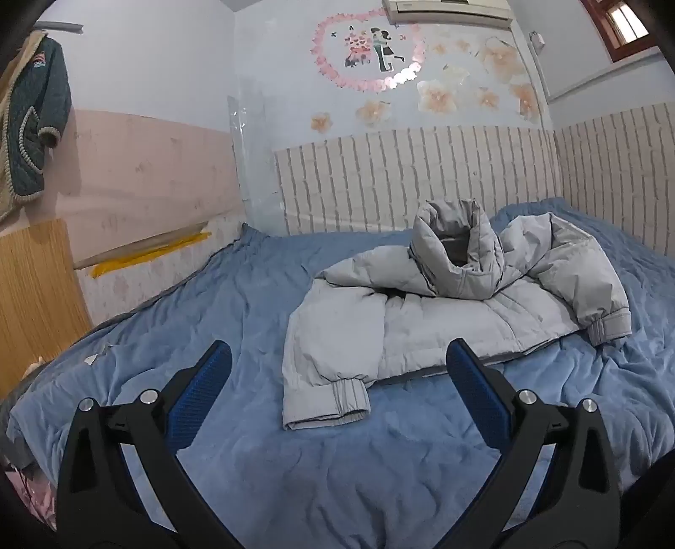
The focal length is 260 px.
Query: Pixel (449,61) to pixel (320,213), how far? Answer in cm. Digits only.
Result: 137.3
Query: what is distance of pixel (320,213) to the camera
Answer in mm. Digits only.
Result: 1631
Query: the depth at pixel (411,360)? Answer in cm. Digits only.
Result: 36.5
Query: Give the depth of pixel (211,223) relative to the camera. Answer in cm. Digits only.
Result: 128.2
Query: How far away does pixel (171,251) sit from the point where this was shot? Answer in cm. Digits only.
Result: 98.3
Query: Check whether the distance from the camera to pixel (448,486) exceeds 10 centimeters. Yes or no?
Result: yes
